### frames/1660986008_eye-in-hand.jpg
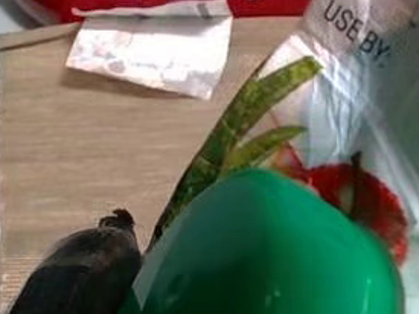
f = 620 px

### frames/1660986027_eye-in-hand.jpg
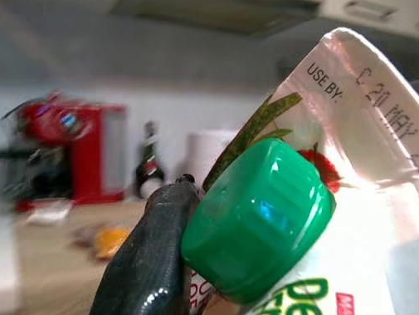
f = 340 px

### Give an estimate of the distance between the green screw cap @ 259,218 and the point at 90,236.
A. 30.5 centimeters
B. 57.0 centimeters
B

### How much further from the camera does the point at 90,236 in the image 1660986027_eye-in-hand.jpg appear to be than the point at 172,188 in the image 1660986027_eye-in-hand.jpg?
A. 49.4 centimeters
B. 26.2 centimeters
A

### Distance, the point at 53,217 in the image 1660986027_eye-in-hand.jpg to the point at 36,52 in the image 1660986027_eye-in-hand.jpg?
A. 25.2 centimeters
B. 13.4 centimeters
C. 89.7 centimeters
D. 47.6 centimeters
D

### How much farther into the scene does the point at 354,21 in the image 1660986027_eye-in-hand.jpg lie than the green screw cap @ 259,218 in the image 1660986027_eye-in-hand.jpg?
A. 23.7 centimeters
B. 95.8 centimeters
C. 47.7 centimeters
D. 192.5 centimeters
B

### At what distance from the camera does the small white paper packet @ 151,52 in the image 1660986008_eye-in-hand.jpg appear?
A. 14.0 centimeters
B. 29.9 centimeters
B

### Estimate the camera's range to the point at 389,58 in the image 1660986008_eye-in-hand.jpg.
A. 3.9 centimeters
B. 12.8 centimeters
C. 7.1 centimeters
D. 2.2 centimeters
C

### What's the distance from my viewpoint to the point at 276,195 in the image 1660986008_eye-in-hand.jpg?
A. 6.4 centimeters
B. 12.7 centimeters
A

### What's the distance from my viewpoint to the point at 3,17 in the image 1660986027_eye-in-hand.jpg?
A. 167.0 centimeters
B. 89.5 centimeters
B

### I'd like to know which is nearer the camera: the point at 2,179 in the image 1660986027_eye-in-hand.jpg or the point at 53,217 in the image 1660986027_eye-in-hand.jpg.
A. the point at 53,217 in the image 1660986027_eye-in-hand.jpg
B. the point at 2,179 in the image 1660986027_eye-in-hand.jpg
A

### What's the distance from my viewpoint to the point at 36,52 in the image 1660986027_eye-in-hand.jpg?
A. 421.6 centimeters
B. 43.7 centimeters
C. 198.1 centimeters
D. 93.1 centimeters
D

